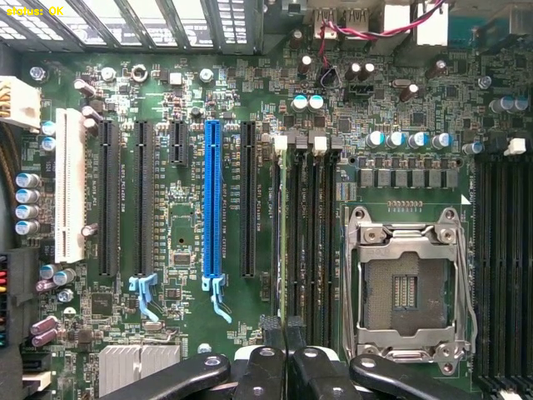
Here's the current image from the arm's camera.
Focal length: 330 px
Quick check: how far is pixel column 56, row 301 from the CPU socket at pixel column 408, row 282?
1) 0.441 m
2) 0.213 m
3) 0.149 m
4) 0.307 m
2

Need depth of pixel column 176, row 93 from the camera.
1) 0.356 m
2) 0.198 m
2

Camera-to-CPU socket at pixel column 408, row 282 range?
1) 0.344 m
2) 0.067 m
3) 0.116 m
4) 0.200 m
4

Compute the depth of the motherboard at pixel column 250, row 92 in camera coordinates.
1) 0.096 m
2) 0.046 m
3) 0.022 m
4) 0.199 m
4

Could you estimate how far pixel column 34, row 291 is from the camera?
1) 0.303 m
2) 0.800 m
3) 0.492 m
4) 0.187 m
4

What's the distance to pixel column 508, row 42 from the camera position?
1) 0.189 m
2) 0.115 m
1

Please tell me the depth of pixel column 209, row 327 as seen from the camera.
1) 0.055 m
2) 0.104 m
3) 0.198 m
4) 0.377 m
3

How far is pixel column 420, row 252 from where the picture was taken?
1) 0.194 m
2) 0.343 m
1

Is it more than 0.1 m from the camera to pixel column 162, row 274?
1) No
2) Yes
2

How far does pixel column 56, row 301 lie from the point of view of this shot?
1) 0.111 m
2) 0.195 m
2

